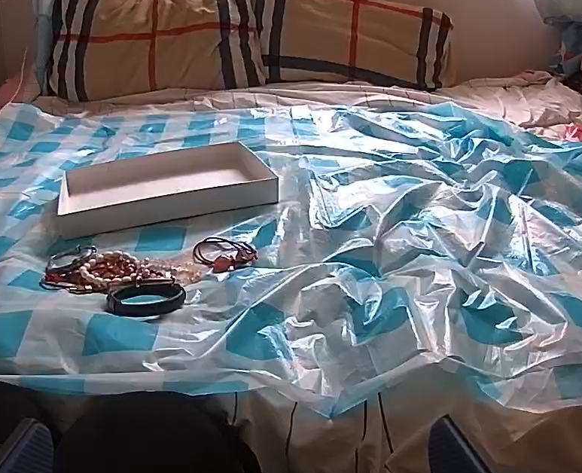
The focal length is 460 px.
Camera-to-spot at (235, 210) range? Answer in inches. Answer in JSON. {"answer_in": 24.2}
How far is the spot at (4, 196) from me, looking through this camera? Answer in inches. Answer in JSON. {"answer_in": 25.2}
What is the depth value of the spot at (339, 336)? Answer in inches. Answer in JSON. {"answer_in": 14.4}
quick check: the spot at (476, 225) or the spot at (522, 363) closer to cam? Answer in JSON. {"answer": "spot at (522, 363)"}
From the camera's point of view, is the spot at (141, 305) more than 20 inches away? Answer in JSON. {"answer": false}
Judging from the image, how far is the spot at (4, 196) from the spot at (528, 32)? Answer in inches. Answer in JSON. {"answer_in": 63.6}
